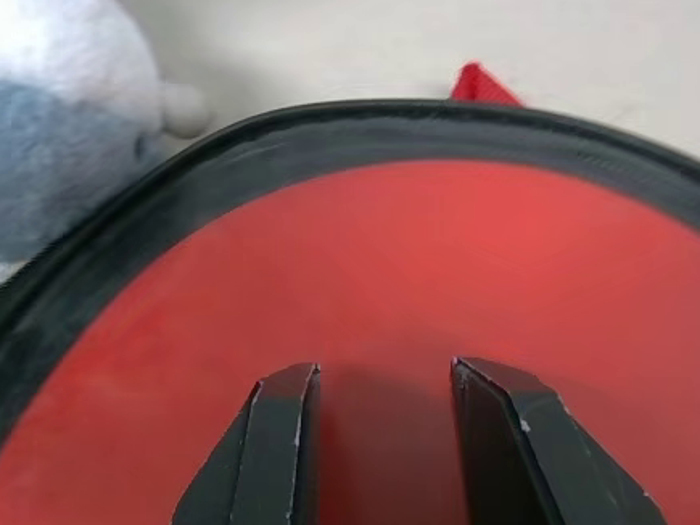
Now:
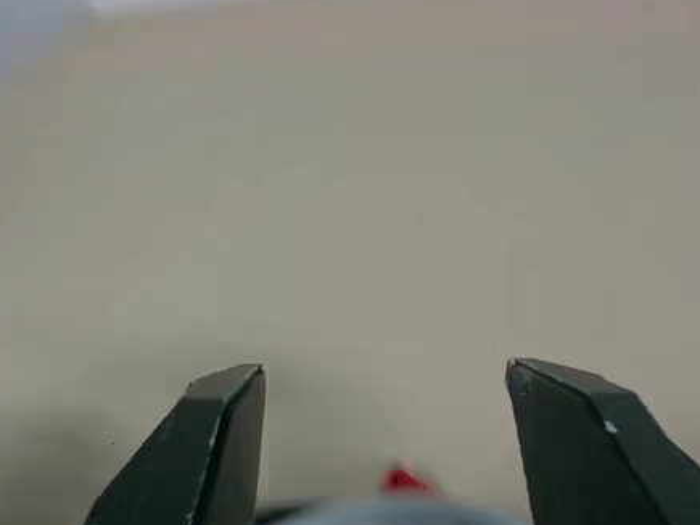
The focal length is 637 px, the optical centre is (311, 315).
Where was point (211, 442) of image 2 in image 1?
on the gripper
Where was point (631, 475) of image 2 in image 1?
on the gripper
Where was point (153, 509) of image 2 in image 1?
on the gripper
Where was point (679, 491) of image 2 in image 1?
on the gripper
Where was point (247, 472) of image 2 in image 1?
on the gripper
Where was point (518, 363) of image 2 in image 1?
on the gripper
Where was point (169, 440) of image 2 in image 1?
on the gripper
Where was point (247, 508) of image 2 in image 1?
on the gripper
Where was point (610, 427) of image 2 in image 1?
on the gripper
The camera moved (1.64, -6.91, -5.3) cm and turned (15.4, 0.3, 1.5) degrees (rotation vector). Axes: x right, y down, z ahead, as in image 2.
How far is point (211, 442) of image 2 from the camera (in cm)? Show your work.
In image 1: it moves with the camera, so can't triangulate
Depth by eye ≈ 7.2 cm
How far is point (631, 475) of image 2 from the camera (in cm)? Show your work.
In image 1: it moves with the camera, so can't triangulate
Depth by eye ≈ 6.7 cm
